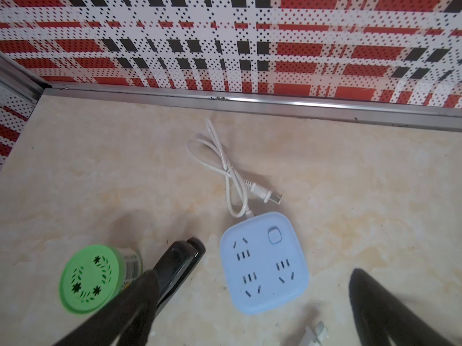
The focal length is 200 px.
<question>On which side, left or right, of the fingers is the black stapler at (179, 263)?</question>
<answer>From what I can see, left.</answer>
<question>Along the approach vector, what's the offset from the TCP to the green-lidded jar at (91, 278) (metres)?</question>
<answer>Roughly 0.087 m ahead of the tips.</answer>
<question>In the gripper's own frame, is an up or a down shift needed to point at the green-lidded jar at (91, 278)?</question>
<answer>For pointing at the green-lidded jar at (91, 278), the required vertical shift in the gripper's own frame is down.</answer>
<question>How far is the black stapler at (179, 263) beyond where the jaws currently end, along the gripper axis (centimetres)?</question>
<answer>Roughly 9.6 cm ahead of the tips.</answer>
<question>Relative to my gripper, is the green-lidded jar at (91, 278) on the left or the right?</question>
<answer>My answer: left.</answer>
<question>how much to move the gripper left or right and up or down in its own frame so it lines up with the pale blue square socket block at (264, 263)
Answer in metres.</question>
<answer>Move the gripper 0.016 m to the right and 0.112 m down.</answer>
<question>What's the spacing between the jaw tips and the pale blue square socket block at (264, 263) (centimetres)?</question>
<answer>It's 15.3 cm.</answer>
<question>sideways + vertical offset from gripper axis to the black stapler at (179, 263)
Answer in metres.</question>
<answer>To line the gripper up with the black stapler at (179, 263) in its own frame, it should move 0.084 m to the left and 0.103 m down.</answer>
